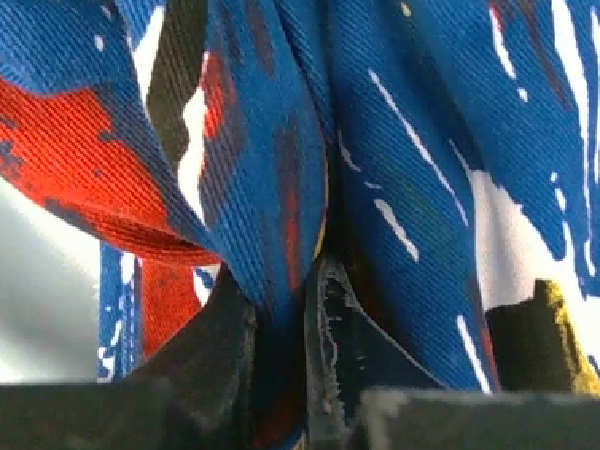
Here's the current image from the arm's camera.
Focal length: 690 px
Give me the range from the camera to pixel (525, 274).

Around 13.8 cm.

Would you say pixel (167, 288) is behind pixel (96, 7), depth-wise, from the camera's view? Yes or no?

Yes.

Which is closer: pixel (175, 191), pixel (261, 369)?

Pixel (261, 369).

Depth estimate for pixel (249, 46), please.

Around 11.0 cm.

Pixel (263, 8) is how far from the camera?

Around 11.4 cm.

